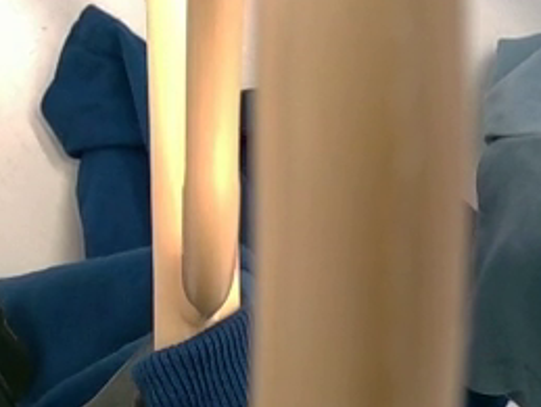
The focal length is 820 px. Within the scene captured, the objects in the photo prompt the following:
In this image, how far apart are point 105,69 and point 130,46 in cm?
1.9

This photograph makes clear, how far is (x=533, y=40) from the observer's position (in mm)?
478

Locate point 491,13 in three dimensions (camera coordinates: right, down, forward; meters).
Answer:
(0.136, -0.117, 0.518)

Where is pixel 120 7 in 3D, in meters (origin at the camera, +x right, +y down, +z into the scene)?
(-0.089, -0.116, 0.492)

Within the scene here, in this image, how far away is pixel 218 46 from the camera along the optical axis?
10.8 centimetres

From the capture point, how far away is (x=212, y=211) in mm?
107

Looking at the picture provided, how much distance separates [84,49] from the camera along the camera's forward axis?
0.443 m

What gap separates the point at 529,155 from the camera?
0.336 meters

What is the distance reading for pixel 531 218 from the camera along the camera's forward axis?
0.321 metres

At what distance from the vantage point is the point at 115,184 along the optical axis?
0.424 meters

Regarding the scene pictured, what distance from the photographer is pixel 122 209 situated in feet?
1.370

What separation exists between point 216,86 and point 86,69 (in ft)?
1.149

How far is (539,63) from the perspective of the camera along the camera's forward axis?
16.67 inches

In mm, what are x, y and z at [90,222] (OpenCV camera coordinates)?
(-93, 10, 420)
